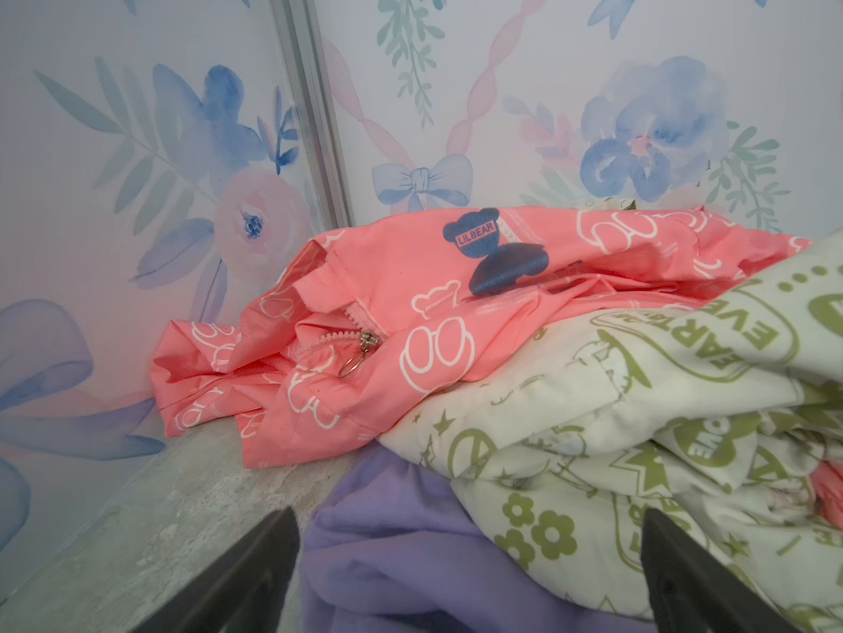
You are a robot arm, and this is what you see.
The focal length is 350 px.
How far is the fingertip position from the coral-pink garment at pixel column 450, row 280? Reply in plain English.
Measured from the fingertips, the coral-pink garment at pixel column 450, row 280 is 14 cm away.
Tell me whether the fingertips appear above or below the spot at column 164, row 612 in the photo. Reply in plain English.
In the photo, the fingertips are above the spot at column 164, row 612.
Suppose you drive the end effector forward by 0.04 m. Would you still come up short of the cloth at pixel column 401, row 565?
No
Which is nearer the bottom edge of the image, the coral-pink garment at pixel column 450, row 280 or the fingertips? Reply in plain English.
The fingertips are nearer the bottom of the image than the coral-pink garment at pixel column 450, row 280.
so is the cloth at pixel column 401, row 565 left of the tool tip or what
Yes
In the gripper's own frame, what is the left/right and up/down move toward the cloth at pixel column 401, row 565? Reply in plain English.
The in-plane displacement from the gripper axis to the cloth at pixel column 401, row 565 amounts to 2 cm left and 5 cm down.
